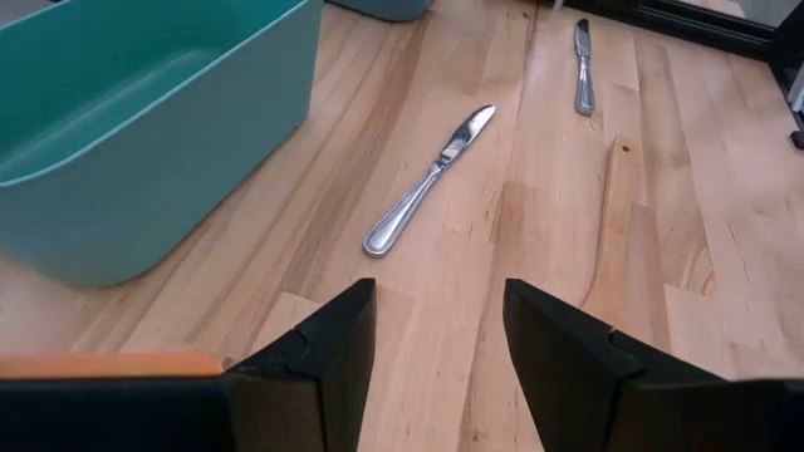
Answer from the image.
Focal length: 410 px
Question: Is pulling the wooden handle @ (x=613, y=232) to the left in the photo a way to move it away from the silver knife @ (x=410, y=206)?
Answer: no

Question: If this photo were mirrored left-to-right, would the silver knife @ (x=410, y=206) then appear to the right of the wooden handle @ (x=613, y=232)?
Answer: yes

